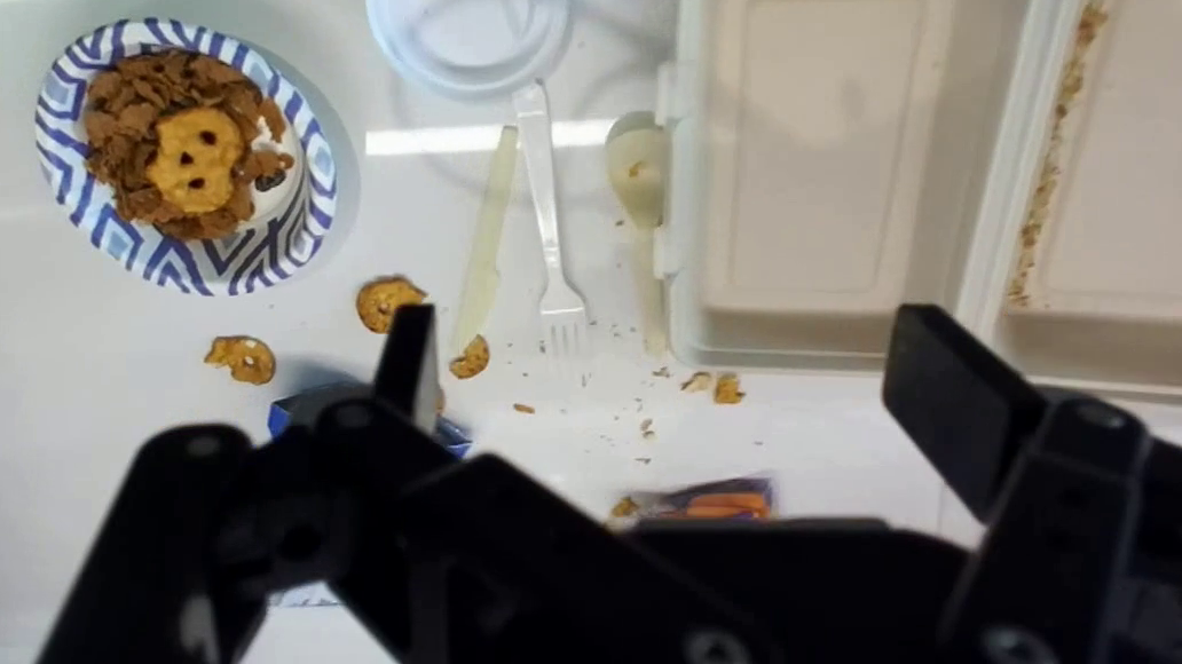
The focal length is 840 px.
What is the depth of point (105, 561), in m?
0.089
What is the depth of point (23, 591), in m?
0.674
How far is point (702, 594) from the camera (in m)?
0.076
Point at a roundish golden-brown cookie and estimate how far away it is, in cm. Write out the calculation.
Pixel: (243, 361)
Endpoints: (212, 342), (274, 373)
Size in the image = √((274 - 212)² + (373 - 342)²) = 69 px
Actual size ≈ 4.2 cm
Depth = focal length · actual size / size in the image = 840 · 4.2 / 69 = 51.1 cm
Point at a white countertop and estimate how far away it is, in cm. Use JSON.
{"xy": [72, 491], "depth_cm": 60.5}
